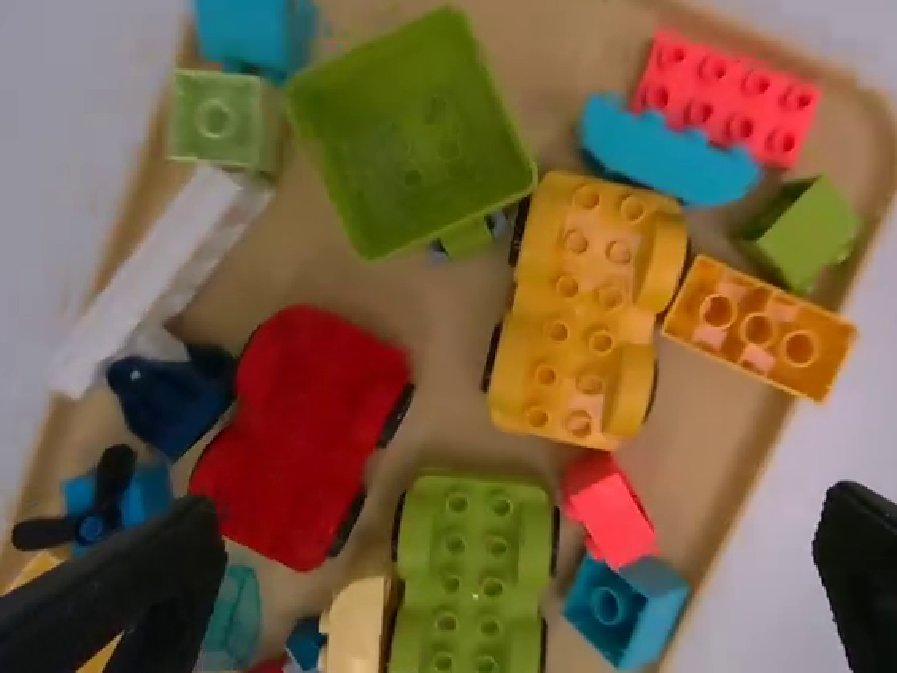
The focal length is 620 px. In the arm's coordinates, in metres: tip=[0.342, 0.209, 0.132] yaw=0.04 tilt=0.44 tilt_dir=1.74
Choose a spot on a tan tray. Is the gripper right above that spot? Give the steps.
Tan tray: pixel (708, 451)
Where the gripper would land: (539, 386)
Gap right in the picture ~ 0.068 m
Gap up in the picture ~ -0.031 m
Picture right, in the arm's axes = (cos(yaw), sin(yaw)) = (cos(0.04), sin(0.04)) = (0.999, 0.040)
Picture up, in the arm's axes = (-sin(yaw), cos(yaw)) = (-0.040, 0.999)
Move = gap right * picture right + gap up * picture up = 0.068 * (0.999, 0.040) + (-0.031) * (-0.040, 0.999) = (0.069, -0.028) m
Goal = tip + move = (0.342, 0.209) + (0.069, -0.028) = (0.411, 0.181) m
Length of the move = sqrt(0.069**2 + (-0.028)**2) = 0.074 m
Lined up (within 0.02 m)? 0.074 >= 0.02, so no
